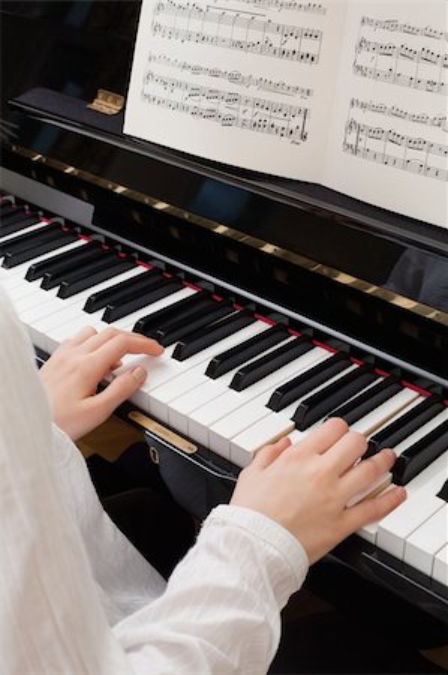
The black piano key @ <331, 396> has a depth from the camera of 50.4 inches.
